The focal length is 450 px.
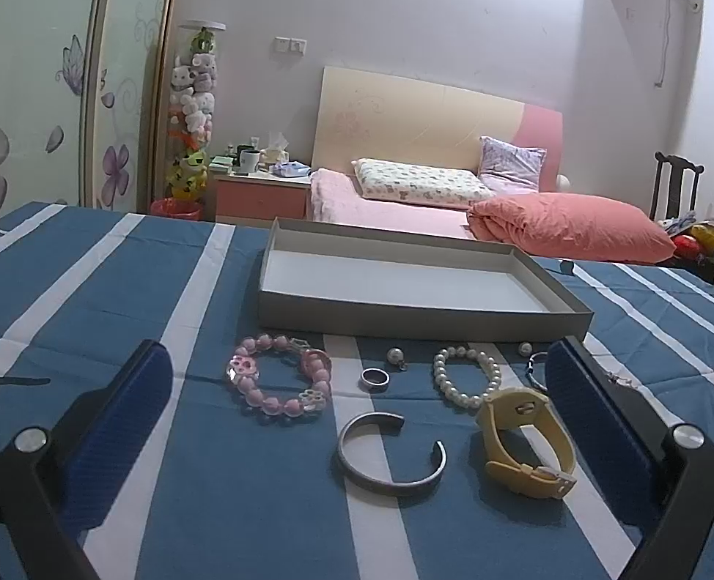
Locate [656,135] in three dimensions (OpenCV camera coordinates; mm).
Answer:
(2208, -1047, 2626)

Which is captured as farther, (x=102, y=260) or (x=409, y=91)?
(x=409, y=91)

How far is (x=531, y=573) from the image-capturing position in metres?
0.19

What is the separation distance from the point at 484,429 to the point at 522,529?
74mm

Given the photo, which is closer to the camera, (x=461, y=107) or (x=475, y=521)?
(x=475, y=521)

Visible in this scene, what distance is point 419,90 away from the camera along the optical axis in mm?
2241

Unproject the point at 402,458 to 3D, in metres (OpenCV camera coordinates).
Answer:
(0.028, 0.106, 0.266)

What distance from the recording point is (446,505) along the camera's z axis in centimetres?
23.4

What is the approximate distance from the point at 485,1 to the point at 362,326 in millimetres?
2504

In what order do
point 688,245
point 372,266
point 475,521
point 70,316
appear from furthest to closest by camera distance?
1. point 688,245
2. point 372,266
3. point 70,316
4. point 475,521

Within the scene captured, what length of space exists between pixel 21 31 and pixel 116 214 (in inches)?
31.90

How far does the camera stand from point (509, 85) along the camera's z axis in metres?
2.35

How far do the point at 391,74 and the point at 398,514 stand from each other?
7.853 feet

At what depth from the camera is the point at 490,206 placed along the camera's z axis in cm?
165.2

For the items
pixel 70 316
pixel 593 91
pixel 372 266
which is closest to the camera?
pixel 70 316

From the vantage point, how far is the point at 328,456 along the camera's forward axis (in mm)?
260

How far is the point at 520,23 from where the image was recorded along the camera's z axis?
2188 mm

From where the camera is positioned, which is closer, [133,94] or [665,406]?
[665,406]

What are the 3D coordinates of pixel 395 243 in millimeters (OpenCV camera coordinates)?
(49, -59, 572)

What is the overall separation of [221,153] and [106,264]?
2.05 m

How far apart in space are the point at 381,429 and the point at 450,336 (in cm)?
14.1

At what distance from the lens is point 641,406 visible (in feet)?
0.26

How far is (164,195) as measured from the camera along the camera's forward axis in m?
2.18
